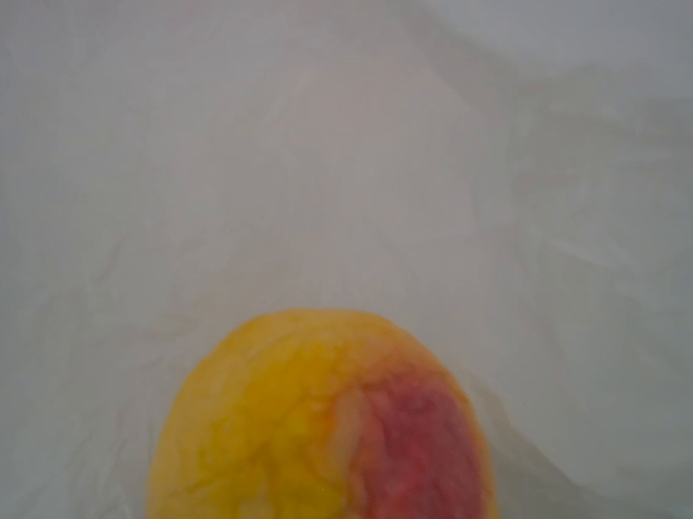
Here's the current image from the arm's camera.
The camera sees pixel [137, 64] at a depth of 7.4 in.
Pixel [58, 224] is at a depth of 6.0 in.
A straight line from pixel [58, 224] to pixel [0, 506] would be 3.7 in long.
Between pixel [137, 64] and pixel [235, 5], the distance is 2.1 in.
Subtracting the depth of pixel [665, 238] from that of pixel [235, 5] gives 1.8 in.
Comparing how far pixel [0, 506] and pixel [121, 192] are from the camera, the nearer is pixel [0, 506].
